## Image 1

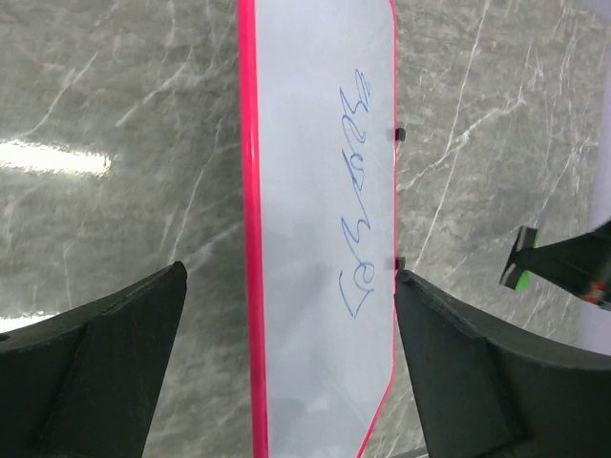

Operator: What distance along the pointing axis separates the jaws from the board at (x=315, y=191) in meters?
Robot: 0.071m
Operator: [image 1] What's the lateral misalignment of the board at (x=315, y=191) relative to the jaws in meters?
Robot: 0.011m to the right
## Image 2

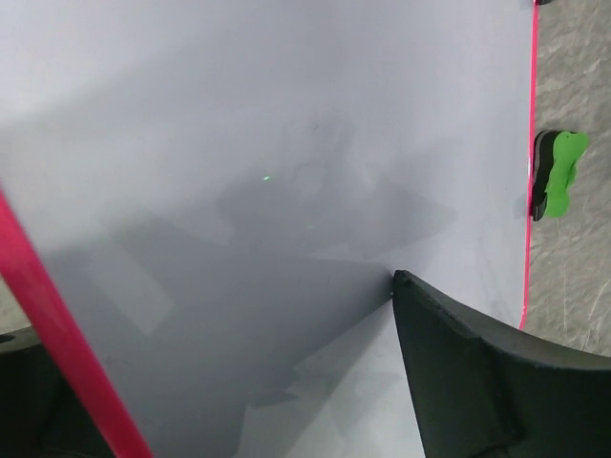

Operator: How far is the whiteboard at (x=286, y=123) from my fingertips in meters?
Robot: 0.068m
